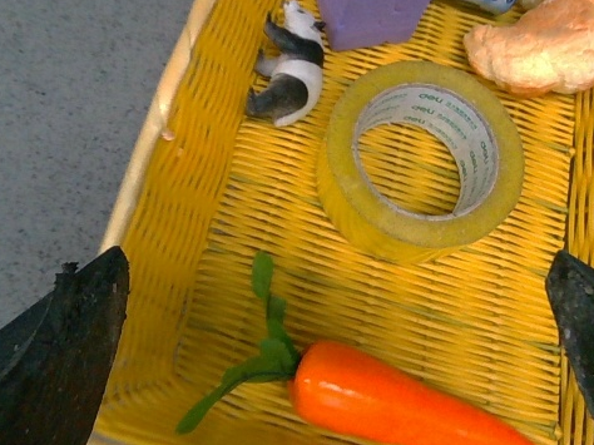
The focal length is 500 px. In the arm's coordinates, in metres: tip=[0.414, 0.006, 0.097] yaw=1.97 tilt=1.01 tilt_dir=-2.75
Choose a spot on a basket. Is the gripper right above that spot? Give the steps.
Basket: at (218, 188)
Where the gripper would land: (292, 367)
Offset right in the picture ≈ -0.044 m
Offset up in the picture ≈ 0.102 m
Picture right, in the arm's axes = (cos(yaw), sin(yaw)) = (cos(1.97), sin(1.97)) = (-0.389, 0.921)
Picture up, in the arm's axes = (-sin(yaw), cos(yaw)) = (-0.921, -0.389)
Move = offset right × picture right + offset up × picture up = -0.044 × (-0.389, 0.921) + 0.102 × (-0.921, -0.389) = (-0.077, -0.080) m
New position = tip + move = (0.414, 0.006) + (-0.077, -0.080) = (0.337, -0.074) m
Distance to move = √((-0.077)² + (-0.080)²) = 0.111 m
Lined up (within 0.02 m)? 0.111 ≥ 0.02, so no
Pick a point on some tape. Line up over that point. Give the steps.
Tape: at (432, 97)
Where the gripper would land: (292, 367)
Offset right in the picture ≈ 0.080 m
Offset up in the picture ≈ 0.148 m
Picture right, in the arm's axes = (cos(yaw), sin(yaw)) = (cos(1.97), sin(1.97)) = (-0.389, 0.921)
Picture up, in the arm's axes = (-sin(yaw), cos(yaw)) = (-0.921, -0.389)
Move = offset right × picture right + offset up × picture up = 0.080 × (-0.389, 0.921) + 0.148 × (-0.921, -0.389) = (-0.167, 0.016) m
New position = tip + move = (0.414, 0.006) + (-0.167, 0.016) = (0.247, 0.022) m
Distance to move = √((-0.167)² + 0.016²) = 0.168 m
Lined up before moving (within 0.02 m)? 0.168 ≥ 0.02, so no
